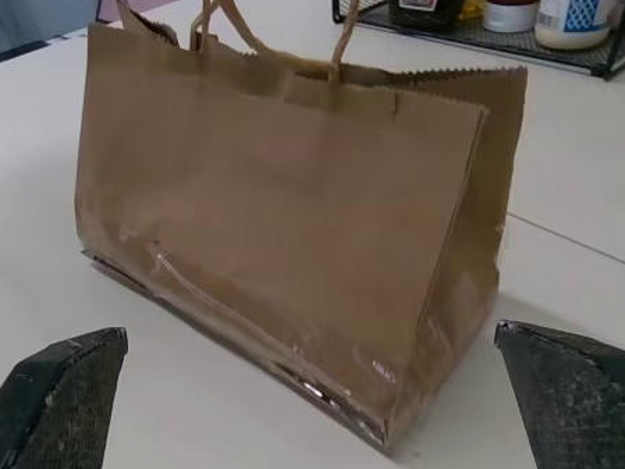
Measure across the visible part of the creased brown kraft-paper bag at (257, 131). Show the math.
Real size ≈ 23.0 cm
Endpoints: (95, 26), (496, 287)
Apparent size = √((496 - 95)² + (287 - 26)²) = 478 px
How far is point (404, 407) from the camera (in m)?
0.201
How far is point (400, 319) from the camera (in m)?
0.192
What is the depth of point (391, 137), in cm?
18.9
